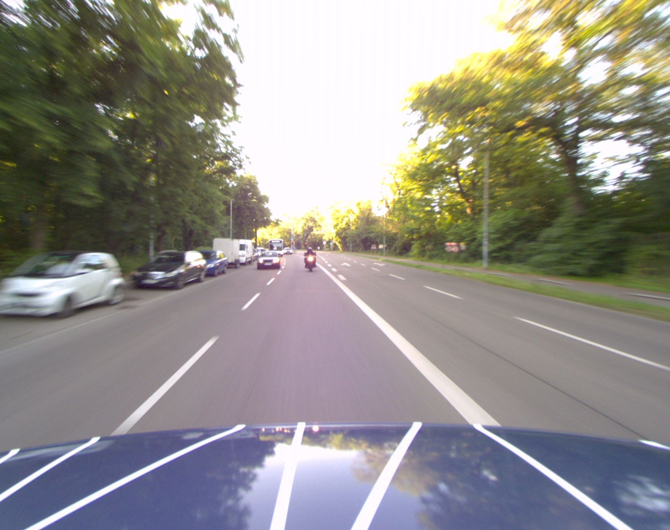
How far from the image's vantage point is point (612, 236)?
632 inches

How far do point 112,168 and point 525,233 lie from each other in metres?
22.4

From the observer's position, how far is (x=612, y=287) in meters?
14.4

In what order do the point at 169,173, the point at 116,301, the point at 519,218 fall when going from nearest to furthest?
the point at 116,301 → the point at 169,173 → the point at 519,218

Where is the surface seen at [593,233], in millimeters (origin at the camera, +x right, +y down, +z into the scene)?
(11249, -1418, 16293)

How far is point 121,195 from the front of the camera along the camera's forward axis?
625 inches

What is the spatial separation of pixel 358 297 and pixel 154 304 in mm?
6528

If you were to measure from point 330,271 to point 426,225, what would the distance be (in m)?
14.5

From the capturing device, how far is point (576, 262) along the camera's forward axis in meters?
16.9

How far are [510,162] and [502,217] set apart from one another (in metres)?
4.74

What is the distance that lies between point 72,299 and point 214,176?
22.9 meters

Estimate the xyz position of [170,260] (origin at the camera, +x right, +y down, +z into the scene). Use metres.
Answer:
(-7.20, -0.20, 14.19)

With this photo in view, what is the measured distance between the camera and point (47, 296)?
22.9 ft

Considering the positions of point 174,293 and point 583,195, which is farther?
point 583,195

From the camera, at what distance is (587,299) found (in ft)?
37.2

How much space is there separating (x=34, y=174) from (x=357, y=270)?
1815cm

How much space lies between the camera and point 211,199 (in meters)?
28.1

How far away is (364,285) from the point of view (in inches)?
597

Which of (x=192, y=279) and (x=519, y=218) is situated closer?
(x=192, y=279)

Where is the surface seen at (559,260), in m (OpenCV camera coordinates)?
(10.84, -0.28, 17.96)

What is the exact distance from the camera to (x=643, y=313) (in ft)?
29.3

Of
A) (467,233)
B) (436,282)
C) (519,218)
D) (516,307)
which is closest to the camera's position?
(516,307)

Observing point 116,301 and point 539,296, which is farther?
point 539,296
